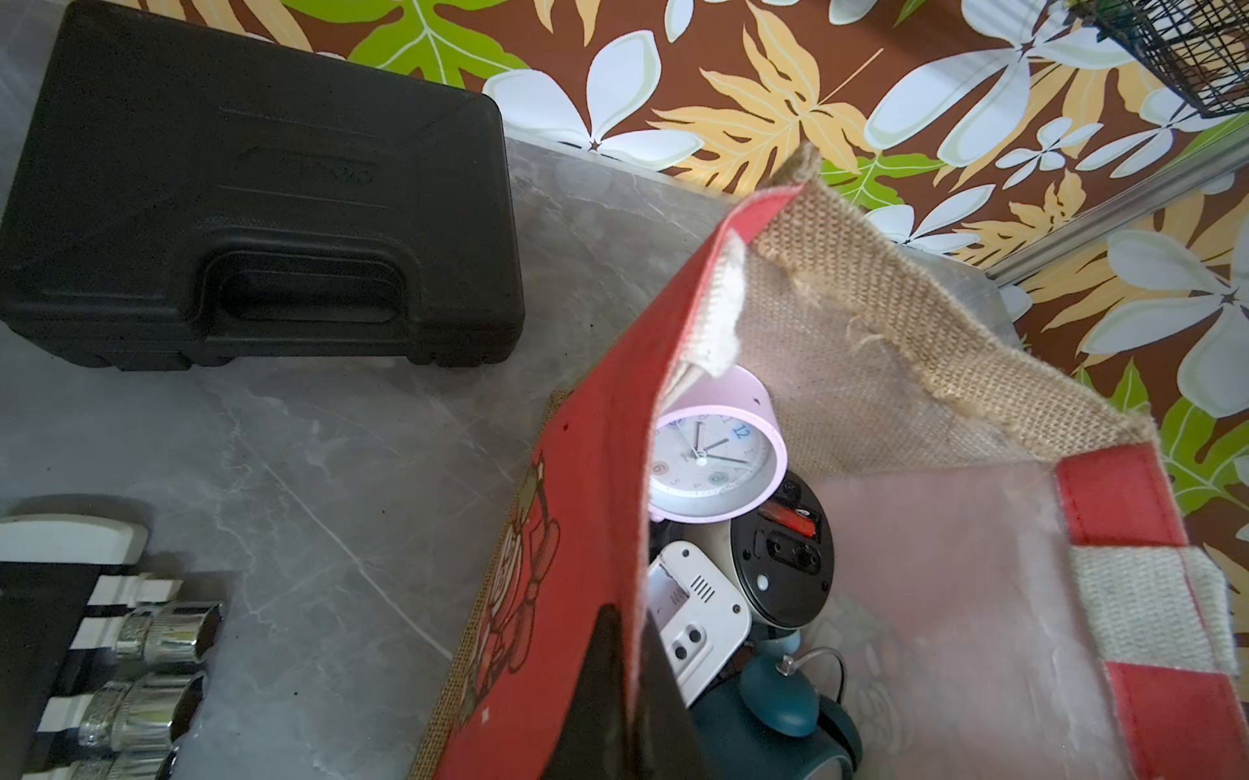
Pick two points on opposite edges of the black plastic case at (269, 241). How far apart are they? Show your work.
Actual span ≈ 18.8 cm
Edge pixels: (241, 356), (316, 54)
Span in pixels = √((316 − 241)² + (356 − 54)²) = 311 px
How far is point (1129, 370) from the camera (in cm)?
61.0
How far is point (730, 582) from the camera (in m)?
0.221
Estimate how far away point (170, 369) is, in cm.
23.9
